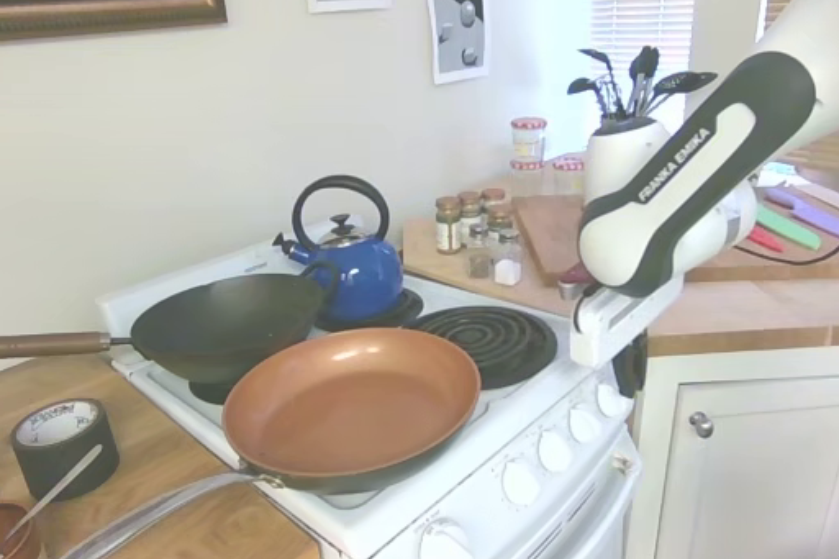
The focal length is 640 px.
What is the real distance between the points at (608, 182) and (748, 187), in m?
0.127
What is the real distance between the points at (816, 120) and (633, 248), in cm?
16.5
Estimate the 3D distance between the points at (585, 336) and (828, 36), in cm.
37.0
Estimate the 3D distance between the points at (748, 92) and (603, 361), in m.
0.350
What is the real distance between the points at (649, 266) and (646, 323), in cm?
23.5
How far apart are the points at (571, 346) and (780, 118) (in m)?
0.349
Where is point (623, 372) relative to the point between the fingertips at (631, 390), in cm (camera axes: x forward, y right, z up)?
-2.2, -1.8, 2.6
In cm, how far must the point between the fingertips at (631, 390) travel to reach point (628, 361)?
6.3
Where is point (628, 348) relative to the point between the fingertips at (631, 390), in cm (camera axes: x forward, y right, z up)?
-5.5, -2.4, 6.1
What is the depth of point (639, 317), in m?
0.748
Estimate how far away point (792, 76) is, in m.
0.424
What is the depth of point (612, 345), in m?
0.718
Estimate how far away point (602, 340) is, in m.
0.701
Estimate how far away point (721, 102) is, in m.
0.462
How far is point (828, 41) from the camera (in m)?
0.416
